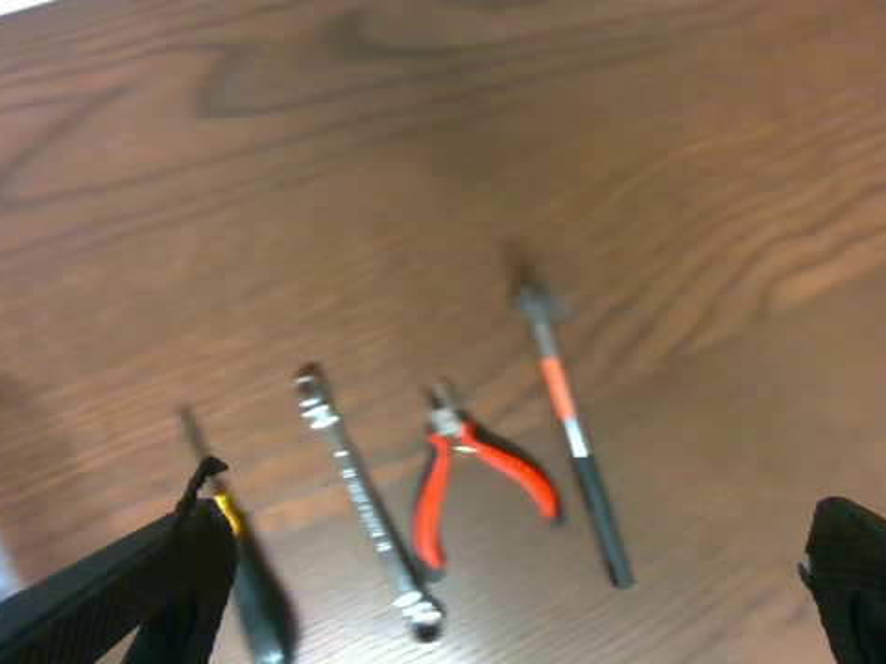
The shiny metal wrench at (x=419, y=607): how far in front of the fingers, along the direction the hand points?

0.171 m

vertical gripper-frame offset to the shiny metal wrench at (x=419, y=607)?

0.214 m down

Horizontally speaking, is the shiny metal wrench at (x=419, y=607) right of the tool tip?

no

